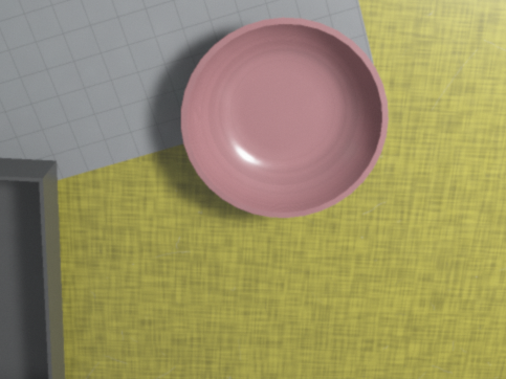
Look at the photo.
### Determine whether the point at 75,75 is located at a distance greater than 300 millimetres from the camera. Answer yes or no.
Yes

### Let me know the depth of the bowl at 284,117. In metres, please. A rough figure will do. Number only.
0.37

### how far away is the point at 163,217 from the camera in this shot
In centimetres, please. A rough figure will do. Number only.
40

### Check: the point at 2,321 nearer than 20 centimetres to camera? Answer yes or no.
No

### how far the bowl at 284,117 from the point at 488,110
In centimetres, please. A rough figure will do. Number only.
11

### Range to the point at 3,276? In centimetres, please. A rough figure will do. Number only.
41

